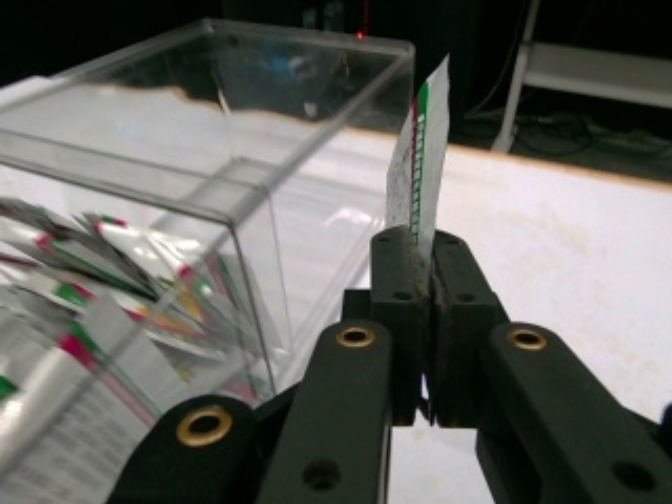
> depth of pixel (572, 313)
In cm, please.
25.0 centimeters
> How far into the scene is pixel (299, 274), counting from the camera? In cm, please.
21.1 centimeters
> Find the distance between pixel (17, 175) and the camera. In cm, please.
18.7 centimeters
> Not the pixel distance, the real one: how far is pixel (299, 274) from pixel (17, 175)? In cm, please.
11.6 centimeters
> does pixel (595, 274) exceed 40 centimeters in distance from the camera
no
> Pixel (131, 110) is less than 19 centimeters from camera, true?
no
